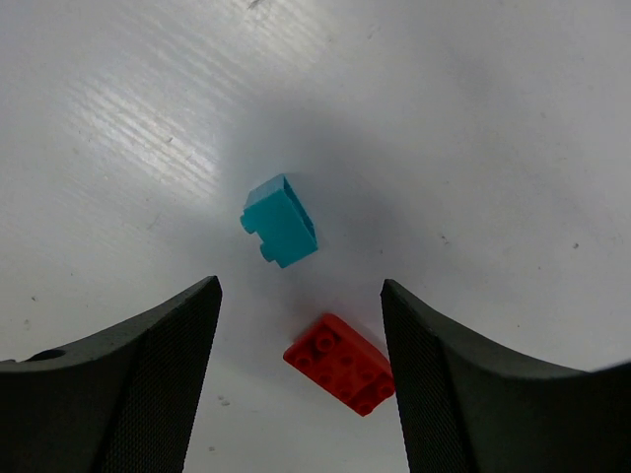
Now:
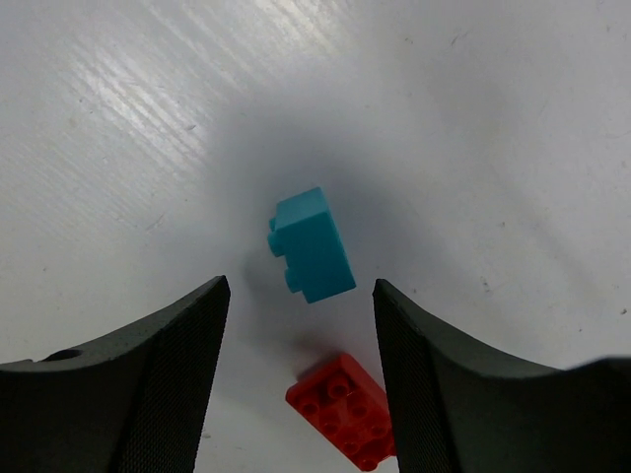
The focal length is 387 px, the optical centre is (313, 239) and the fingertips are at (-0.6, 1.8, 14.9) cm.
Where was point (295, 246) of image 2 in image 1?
[263, 223]
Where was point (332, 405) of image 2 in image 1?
[324, 358]
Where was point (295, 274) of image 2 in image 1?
[268, 246]
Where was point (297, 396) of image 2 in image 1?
[291, 353]
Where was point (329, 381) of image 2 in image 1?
[316, 336]
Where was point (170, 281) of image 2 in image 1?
[172, 269]
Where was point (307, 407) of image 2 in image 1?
[300, 361]
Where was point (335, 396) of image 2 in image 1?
[323, 349]
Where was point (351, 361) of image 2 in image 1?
[333, 317]
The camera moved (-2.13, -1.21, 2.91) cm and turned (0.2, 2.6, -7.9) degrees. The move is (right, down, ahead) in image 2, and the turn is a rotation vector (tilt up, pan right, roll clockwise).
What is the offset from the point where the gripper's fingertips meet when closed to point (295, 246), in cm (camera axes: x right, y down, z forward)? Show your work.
Same point in image 1: (263, 223)
Lens distortion: small
Corrected for the turn = (263, 223) rotated by (-0.2, -2.6, 7.9) degrees = (248, 216)
Shift in x = 248 - 295 = -47 px
Pixels from centre = 248 - 313 = -65 px
Depth = (focal length * move right - pixels from centre * move ahead) / shift = (387 * (-2.13) - (-65) * 2.91) / (-47) = (-824.31 - (-189.15)) / (-47) = -635.16 / (-47) = 13.5 cm
Right of the camera = (x - centre x) * depth / focal length = (295 - 313) * 13.5 / 387 = -0.6 cm
Down from the camera = (y - centre y) * depth / focal length = (246 - 239) * 13.5 / 387 = 0.2 cm
From the fingertips = (right, down, depth) - fingertips = (-0.6, 0.2, 13.5) - (-0.6, 1.8, 14.9) = (0.0, -1.6, -1.4) cm
Would the fingertips close on that exact spot? no
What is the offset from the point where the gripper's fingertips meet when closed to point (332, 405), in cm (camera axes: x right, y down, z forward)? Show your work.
Same point in image 1: (324, 358)
Lens distortion: small
Corrected for the turn = (324, 358) rotated by (-0.2, -2.6, 7.9) degrees = (290, 359)
Shift in y = 359 - 405 = -46 px
Pixels from centre = 359 - 239 = 120 px
Depth = (focal length * move down - pixels from centre * move ahead) / shift = (387 * (-1.21) - 120 * 2.91) / (-46) = (-468.27 - 349.2) / (-46) = -817.47 / (-46) = 17.8 cm
Right of the camera = (x - centre x) * depth / focal length = (332 - 313) * 17.8 / 387 = 0.9 cm
Down from the camera = (y - centre y) * depth / focal length = (405 - 239) * 17.8 / 387 = 7.6 cm
From the fingertips = (right, down, depth) - fingertips = (0.9, 7.6, 17.8) - (-0.6, 1.8, 14.9) = (1.5, 5.8, 2.9) cm
Would the fingertips close on that exact spot? no
